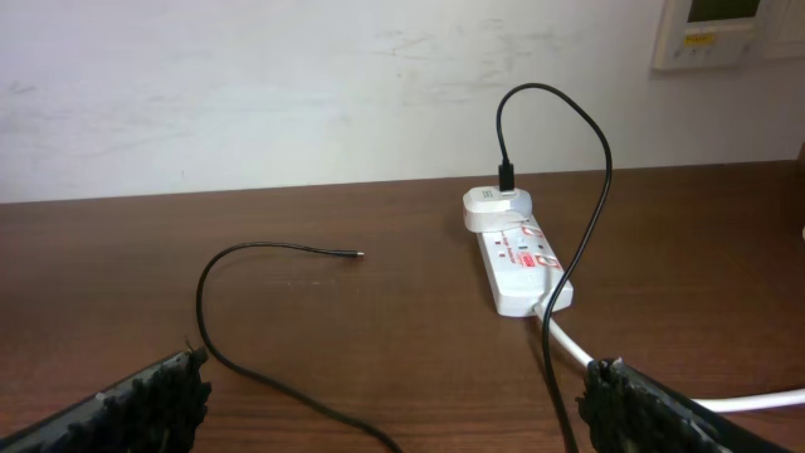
- Estimate how much forward motion is left before the fingertips draw even with the white adapter located at [521, 262]. Round it.
- 26 centimeters
- In this wrist-cam shot, is the white adapter located at [521, 262] right of the fingers? True or false?
- True
